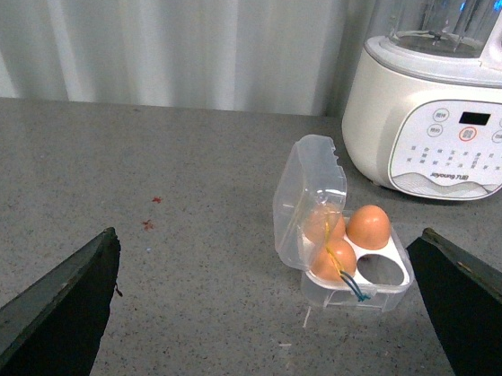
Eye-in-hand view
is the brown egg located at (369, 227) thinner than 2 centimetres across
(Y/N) N
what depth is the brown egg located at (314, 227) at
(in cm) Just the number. 28.5
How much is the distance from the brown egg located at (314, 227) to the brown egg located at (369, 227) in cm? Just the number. 9.7
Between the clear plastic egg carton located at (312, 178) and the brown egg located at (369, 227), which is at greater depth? brown egg
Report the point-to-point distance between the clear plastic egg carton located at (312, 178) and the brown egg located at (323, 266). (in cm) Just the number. 8.9
